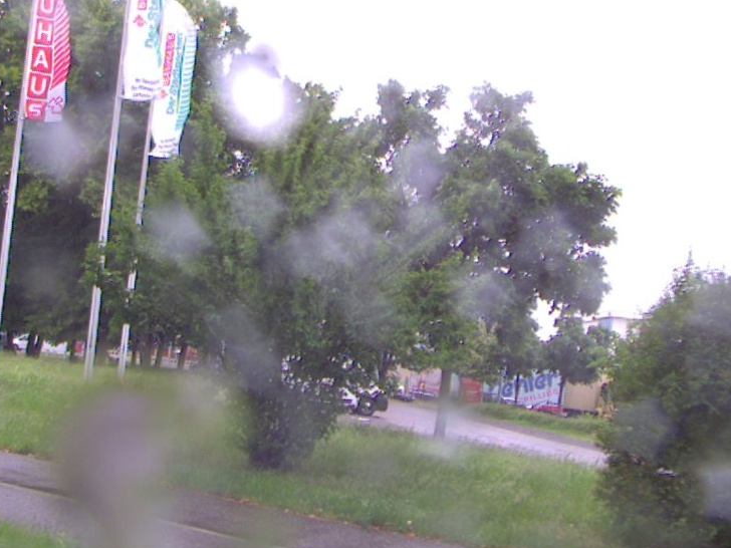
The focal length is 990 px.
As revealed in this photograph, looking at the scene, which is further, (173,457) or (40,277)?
(40,277)

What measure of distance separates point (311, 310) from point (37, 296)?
3907 centimetres

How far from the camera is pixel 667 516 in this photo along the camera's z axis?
9791mm

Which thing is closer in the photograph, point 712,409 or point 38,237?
point 712,409

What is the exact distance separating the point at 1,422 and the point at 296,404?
4.82 meters

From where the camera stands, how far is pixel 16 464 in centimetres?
1140

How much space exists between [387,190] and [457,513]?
376 centimetres

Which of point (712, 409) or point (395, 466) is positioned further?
point (395, 466)

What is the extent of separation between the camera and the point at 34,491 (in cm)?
974

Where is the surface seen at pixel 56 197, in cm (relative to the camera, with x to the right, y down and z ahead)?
(-1595, -376, 5118)

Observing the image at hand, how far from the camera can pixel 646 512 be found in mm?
9625

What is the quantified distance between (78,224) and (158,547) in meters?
43.6

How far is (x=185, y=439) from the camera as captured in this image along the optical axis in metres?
15.8

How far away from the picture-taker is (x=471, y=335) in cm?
1299

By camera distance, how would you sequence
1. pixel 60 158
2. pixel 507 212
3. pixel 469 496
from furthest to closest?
pixel 60 158, pixel 507 212, pixel 469 496

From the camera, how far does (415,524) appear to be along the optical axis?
9.91 metres

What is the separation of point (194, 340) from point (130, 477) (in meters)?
2.21

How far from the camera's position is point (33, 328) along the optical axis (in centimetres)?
4703

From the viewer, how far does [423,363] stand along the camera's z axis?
41.2 feet

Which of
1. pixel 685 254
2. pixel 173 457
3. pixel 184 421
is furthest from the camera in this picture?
pixel 184 421

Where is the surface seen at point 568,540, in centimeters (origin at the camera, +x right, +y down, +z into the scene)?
(211, 266, 1015)

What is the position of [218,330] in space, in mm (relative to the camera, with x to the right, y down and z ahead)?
(-1871, 689, 12474)

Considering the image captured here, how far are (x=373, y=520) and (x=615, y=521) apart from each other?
321 cm
